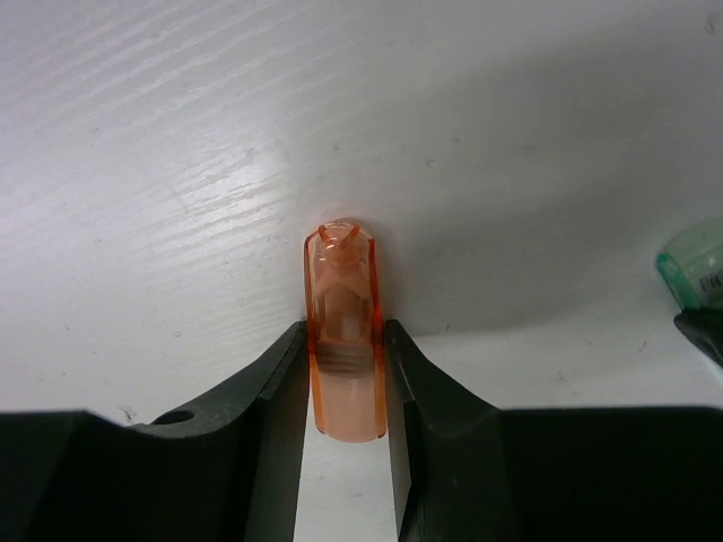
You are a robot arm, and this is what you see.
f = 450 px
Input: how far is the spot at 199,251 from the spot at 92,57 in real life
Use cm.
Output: 5.6 centimeters.
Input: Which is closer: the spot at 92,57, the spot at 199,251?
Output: The spot at 92,57.
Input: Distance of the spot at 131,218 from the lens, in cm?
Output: 13.0 centimeters.
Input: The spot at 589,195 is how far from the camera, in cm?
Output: 12.5 centimeters.
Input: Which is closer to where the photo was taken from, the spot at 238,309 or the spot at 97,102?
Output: The spot at 97,102.
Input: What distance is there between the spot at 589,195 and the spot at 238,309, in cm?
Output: 11.2 centimeters.
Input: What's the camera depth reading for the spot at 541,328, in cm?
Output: 14.9 centimeters.
